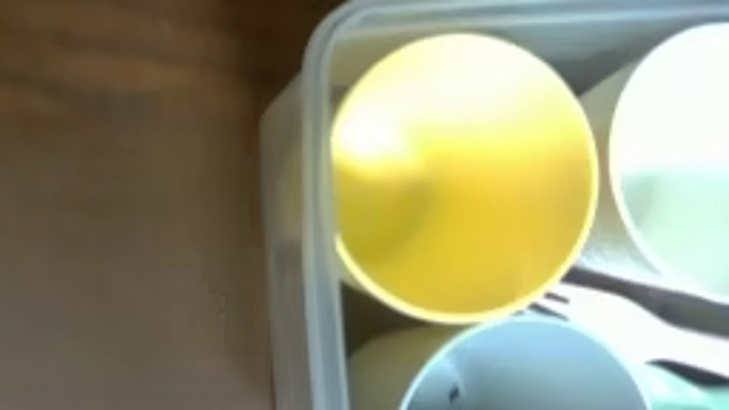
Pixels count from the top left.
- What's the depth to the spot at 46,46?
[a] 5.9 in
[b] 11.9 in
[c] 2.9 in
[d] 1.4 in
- [b]
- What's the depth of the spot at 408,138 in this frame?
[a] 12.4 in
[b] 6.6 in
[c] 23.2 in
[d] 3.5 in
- [a]
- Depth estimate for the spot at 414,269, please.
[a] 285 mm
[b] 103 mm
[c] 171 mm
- [a]
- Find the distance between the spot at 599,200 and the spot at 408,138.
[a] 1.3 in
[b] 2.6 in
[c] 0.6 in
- [b]
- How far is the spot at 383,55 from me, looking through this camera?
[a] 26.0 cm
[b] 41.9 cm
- [a]
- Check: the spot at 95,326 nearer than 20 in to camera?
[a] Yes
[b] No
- [a]
